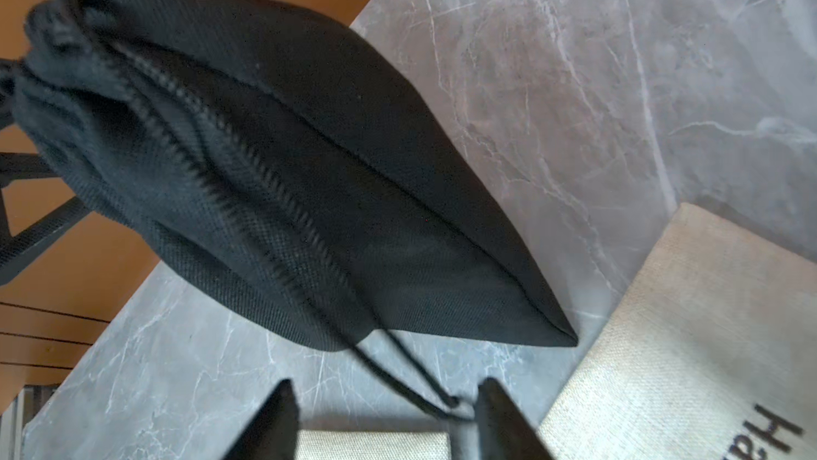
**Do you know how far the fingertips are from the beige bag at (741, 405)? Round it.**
15 centimetres.

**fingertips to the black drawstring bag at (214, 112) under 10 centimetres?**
Yes.

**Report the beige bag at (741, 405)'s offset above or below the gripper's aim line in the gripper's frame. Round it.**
5 centimetres down.

